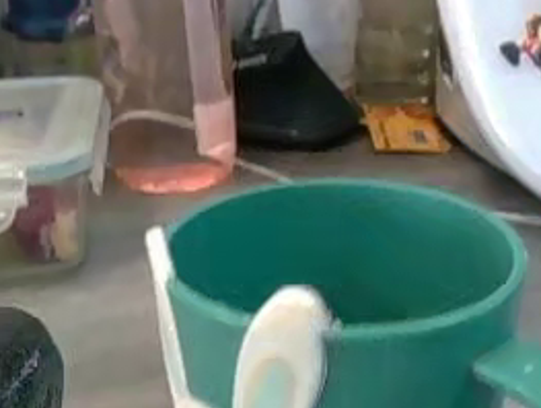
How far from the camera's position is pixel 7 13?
0.555 m

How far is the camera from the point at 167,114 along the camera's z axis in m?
0.471

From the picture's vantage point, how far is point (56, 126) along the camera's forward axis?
39.0 cm

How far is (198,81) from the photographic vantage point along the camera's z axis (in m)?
0.477

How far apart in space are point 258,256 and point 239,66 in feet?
1.041

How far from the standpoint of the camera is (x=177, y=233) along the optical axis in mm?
189

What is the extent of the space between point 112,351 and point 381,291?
0.140 m

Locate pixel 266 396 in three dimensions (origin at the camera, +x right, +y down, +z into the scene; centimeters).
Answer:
(-0.1, 3.7, 15.7)

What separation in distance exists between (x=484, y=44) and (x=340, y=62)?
0.173 m

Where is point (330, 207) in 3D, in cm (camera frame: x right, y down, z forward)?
(1.5, 0.1, 21.8)

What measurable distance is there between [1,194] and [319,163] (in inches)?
8.32

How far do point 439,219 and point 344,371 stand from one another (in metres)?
0.067

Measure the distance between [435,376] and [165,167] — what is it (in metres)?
0.337

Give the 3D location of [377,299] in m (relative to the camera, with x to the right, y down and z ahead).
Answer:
(0.028, 0.025, 0.218)

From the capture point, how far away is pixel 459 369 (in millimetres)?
155

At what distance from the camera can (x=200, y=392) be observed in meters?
0.169

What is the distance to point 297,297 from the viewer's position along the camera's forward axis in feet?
0.482

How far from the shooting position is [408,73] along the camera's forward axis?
593 millimetres
